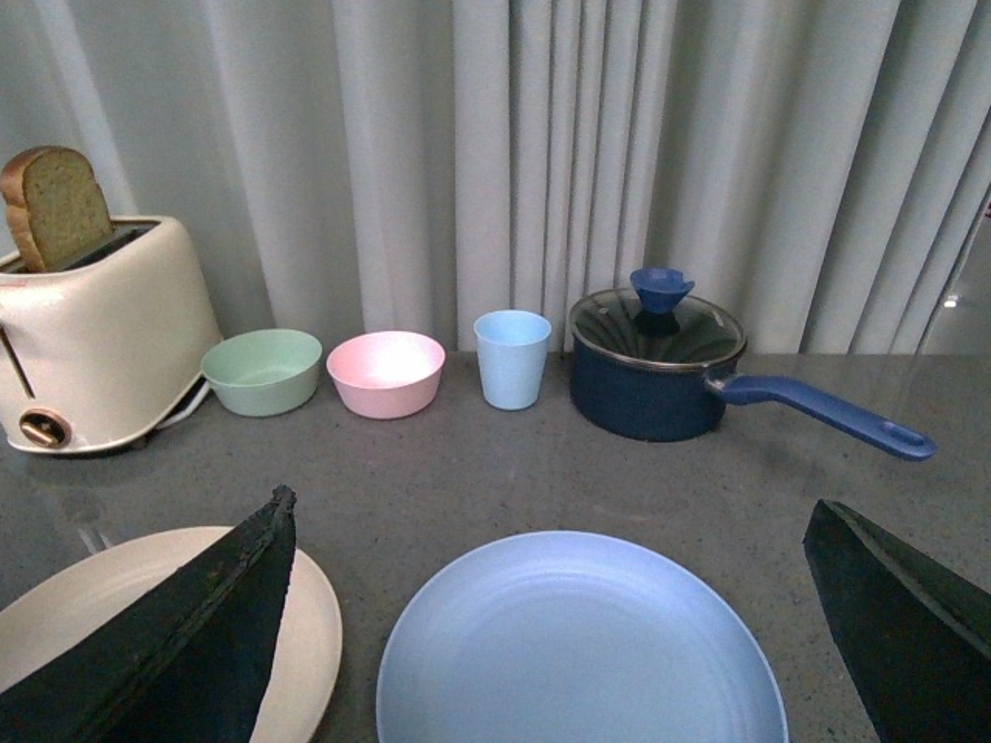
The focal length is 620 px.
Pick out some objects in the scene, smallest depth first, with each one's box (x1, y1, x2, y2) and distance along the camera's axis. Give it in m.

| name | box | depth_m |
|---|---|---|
| beige plate | [0, 526, 342, 743] | 0.377 |
| light blue plate | [376, 531, 788, 743] | 0.389 |
| cream toaster | [0, 217, 221, 454] | 0.495 |
| dark blue saucepan | [570, 269, 935, 461] | 0.530 |
| bread slice | [0, 146, 113, 272] | 0.531 |
| light blue cup | [474, 310, 551, 410] | 0.643 |
| pink bowl | [327, 331, 446, 419] | 0.655 |
| green bowl | [201, 328, 322, 416] | 0.658 |

